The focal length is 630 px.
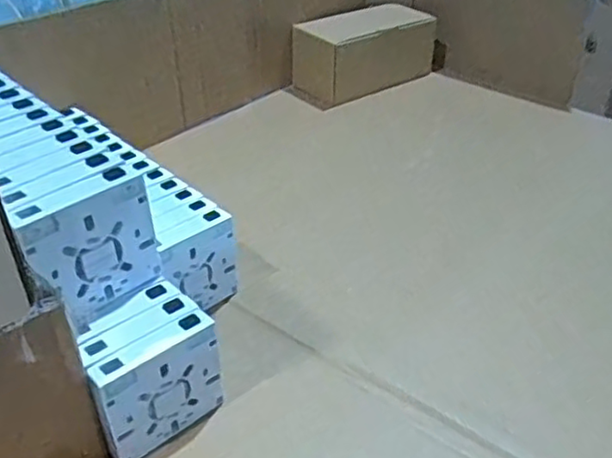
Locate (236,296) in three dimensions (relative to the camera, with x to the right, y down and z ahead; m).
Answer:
(-0.064, 0.063, 0.594)

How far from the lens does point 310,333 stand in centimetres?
55.3

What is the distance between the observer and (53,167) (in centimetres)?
44.1

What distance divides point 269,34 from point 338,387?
0.568 metres

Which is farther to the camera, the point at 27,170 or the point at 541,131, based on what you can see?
the point at 541,131

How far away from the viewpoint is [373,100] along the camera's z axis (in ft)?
3.081

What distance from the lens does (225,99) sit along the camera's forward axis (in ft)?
2.854

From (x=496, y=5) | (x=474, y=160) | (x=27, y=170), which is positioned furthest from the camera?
(x=496, y=5)

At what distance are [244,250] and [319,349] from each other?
158mm

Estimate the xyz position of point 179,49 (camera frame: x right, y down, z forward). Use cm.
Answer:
(-15.0, -21.7, 79.3)

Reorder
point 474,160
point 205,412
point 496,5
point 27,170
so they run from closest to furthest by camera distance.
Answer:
point 27,170 → point 205,412 → point 474,160 → point 496,5

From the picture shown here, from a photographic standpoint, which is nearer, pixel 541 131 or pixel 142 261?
pixel 142 261

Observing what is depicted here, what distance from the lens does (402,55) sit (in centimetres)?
93.1

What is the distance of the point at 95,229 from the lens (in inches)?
16.98

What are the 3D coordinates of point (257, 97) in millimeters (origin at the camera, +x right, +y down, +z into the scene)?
(-66, -186, 910)

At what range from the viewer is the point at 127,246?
45.5cm

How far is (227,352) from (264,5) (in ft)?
1.727

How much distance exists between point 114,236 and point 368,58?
55.3cm

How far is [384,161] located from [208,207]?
33.2 centimetres

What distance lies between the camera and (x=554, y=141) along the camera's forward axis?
0.786m

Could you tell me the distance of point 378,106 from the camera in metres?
0.925

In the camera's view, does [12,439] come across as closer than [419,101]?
Yes

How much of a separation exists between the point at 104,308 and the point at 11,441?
0.341 ft
